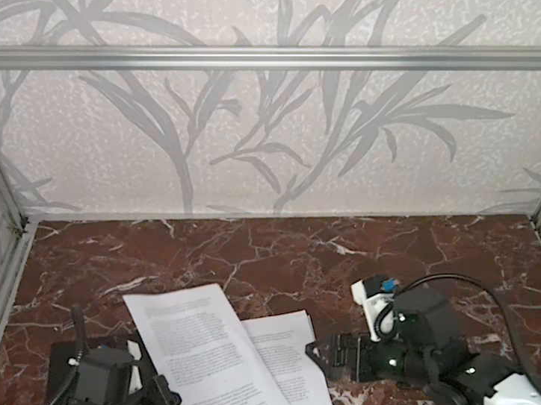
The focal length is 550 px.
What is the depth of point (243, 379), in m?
0.955
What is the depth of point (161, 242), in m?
1.200
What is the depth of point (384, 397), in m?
0.966
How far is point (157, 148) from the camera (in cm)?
113.5
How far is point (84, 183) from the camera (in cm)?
120.5
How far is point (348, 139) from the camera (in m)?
1.135
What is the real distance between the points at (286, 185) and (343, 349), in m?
0.557
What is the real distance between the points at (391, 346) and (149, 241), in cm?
64.4
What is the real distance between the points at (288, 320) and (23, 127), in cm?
64.9
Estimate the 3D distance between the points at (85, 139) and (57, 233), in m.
0.230
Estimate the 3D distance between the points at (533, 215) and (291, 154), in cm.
59.1
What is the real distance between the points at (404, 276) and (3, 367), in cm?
79.9
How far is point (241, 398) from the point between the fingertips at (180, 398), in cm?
11.8
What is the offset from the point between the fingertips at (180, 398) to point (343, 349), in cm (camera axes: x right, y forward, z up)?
23.6, -11.1, 9.4
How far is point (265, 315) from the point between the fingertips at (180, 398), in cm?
28.6
